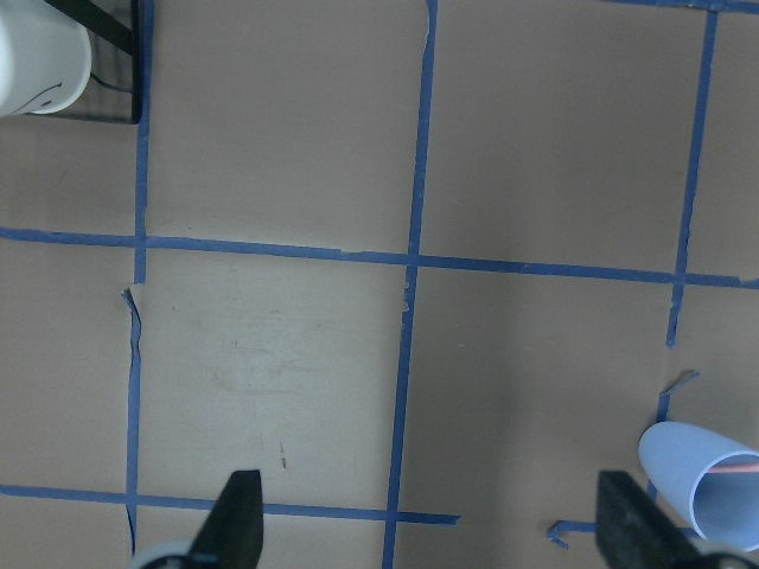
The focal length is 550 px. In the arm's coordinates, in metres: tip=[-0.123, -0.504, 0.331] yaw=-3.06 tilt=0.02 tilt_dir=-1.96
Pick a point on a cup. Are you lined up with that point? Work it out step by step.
Cup: pixel (701, 473)
Spot straight below the gripper: (393, 318)
Offset right in the image ≈ 0.225 m
Offset up in the image ≈ -0.104 m
Image right, in the arm's axes = (cos(yaw), sin(yaw)) = (cos(-3.06), sin(-3.06)) = (-0.997, -0.082)
Image up, in the arm's axes = (-sin(yaw), cos(yaw)) = (0.082, -0.997)
Move = offset right × image right + offset up × image up = 0.225 × (-0.997, -0.082) + (-0.104) × (0.082, -0.997) = (-0.233, 0.085) m
New position = tip + move = (-0.123, -0.504) + (-0.233, 0.085) = (-0.356, -0.419) m
Distance to move = √((-0.233)² + 0.085²) = 0.248 m
Lined up (within 0.02 m)? 0.248 ≥ 0.02, so no
